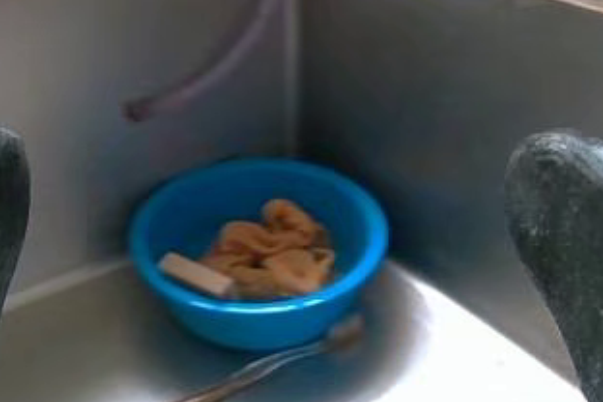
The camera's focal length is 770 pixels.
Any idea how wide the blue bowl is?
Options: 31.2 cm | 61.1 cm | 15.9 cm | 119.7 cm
15.9 cm
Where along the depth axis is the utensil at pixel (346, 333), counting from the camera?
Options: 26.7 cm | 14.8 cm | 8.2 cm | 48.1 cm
48.1 cm
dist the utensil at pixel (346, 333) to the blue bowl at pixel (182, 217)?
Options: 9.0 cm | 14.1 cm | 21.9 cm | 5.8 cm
14.1 cm
